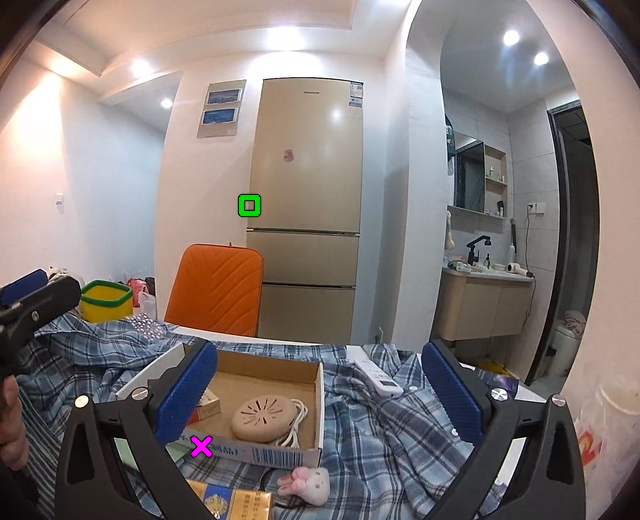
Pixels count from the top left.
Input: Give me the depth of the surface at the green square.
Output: approximately 1075 millimeters
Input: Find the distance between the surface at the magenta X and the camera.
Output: approximately 182 millimeters
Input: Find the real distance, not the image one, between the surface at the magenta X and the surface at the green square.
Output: approximately 1034 millimeters
